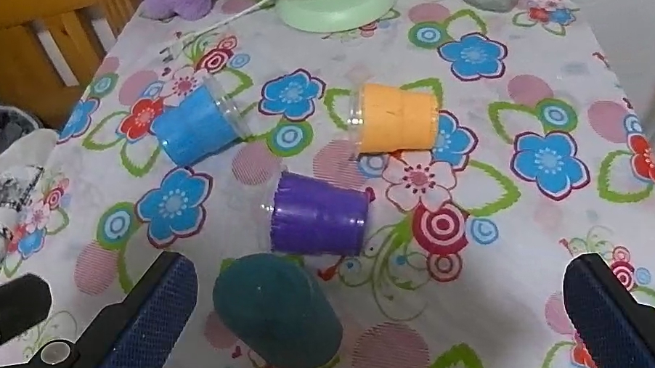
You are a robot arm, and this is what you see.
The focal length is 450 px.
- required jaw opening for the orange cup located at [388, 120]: 7.9 centimetres
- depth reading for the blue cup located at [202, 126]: 40.9 centimetres
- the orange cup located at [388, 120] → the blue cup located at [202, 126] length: 17.9 centimetres
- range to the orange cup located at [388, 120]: 39.4 centimetres
